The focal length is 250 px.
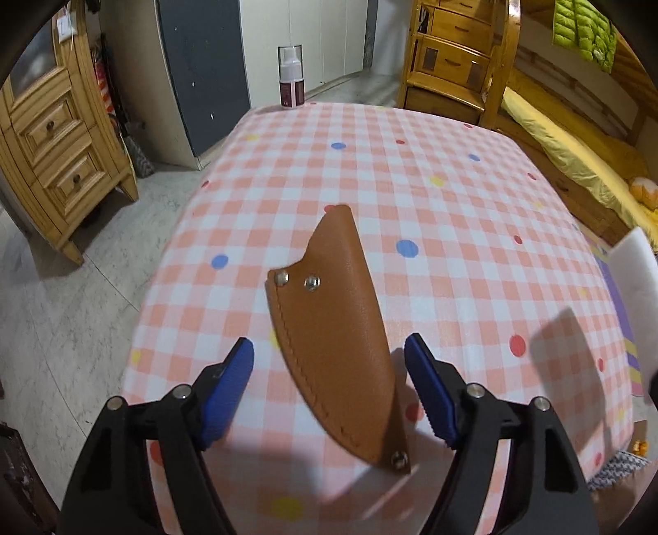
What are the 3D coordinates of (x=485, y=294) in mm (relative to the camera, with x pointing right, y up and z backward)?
(101, -10, -142)

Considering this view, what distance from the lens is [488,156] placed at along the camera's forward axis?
0.246m

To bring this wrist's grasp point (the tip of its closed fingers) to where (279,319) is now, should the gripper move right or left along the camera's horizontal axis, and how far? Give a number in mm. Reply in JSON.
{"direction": "left", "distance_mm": 25}

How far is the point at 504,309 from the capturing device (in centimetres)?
13.6

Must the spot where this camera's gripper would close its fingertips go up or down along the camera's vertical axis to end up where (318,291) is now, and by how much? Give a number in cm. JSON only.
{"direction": "up", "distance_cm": 2.8}

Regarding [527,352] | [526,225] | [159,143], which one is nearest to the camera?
[527,352]

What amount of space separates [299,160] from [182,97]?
0.844m

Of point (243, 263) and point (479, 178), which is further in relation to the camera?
point (479, 178)

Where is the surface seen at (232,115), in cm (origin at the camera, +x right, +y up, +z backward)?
(-42.1, 72.0, -89.6)

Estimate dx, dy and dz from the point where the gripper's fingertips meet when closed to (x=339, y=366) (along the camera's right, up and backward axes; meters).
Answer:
(0.005, -0.004, 0.022)

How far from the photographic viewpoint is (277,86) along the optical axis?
1037mm

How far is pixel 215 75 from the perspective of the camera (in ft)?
2.228

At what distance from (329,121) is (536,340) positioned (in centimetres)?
30.0

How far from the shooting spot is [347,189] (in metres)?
0.189

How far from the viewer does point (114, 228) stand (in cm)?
74.8

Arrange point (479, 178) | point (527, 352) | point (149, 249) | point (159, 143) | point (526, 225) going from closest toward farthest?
point (527, 352), point (526, 225), point (479, 178), point (149, 249), point (159, 143)

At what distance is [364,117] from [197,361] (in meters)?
0.314

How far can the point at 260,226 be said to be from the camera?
0.168m

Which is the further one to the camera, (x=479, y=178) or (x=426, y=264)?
(x=479, y=178)

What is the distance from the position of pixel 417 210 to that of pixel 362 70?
98.19 inches

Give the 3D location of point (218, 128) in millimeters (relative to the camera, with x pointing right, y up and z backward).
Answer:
(-466, 638, -868)

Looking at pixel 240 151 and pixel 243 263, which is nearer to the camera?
pixel 243 263

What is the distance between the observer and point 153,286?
0.147 m

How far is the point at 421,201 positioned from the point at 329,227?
0.303 feet

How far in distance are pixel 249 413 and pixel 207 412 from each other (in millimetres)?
52

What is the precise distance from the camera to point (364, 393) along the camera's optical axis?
10.2 cm

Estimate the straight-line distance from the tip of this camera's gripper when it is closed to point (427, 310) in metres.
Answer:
0.059
